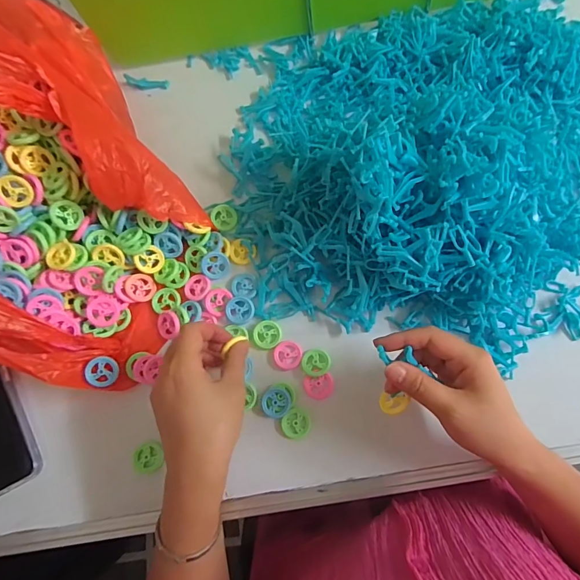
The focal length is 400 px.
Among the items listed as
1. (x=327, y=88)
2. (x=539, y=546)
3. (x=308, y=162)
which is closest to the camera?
(x=539, y=546)

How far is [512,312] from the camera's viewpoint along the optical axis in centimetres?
38.8

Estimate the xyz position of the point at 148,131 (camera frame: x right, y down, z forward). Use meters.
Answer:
(-0.163, -0.186, 0.511)

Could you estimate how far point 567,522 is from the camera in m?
0.296

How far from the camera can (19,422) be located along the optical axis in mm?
425

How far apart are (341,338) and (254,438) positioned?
0.438ft

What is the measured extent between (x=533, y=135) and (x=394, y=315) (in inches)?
8.50

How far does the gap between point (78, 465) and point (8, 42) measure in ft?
1.337

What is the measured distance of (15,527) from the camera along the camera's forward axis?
407 millimetres

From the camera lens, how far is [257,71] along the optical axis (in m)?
0.516

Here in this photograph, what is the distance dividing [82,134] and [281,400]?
11.87 inches

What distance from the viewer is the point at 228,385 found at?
345 millimetres

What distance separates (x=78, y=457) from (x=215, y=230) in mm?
269

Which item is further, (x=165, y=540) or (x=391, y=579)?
(x=165, y=540)

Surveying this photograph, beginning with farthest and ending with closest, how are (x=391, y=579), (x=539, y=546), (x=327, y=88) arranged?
1. (x=327, y=88)
2. (x=539, y=546)
3. (x=391, y=579)

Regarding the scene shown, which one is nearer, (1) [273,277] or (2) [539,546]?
(2) [539,546]

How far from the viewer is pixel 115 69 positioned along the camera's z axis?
0.519 m

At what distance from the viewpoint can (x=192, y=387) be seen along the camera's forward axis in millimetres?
330

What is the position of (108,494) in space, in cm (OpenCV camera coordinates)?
(-17.6, 20.3, 40.7)

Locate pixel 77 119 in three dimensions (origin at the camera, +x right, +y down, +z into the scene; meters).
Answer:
(-0.184, -0.149, 0.391)

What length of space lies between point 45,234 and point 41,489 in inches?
9.87

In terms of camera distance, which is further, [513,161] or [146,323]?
[146,323]

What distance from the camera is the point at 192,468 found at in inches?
12.54
